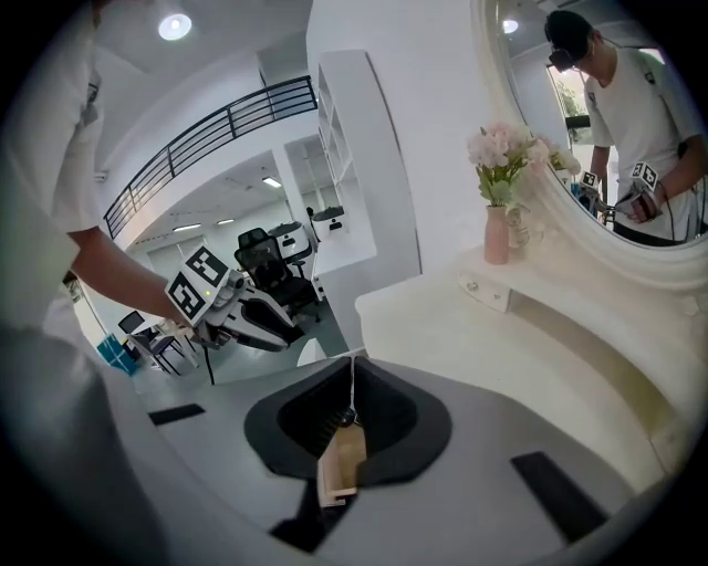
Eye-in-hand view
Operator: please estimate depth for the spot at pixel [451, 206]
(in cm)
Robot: 54.7 centimetres
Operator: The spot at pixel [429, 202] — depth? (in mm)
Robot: 679 millimetres
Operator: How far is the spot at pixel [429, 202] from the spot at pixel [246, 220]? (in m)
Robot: 5.001 metres
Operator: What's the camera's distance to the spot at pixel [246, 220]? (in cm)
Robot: 410.6 centimetres
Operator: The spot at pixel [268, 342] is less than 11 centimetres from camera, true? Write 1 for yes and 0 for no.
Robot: 0
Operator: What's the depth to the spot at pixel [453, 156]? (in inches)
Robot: 17.0 inches
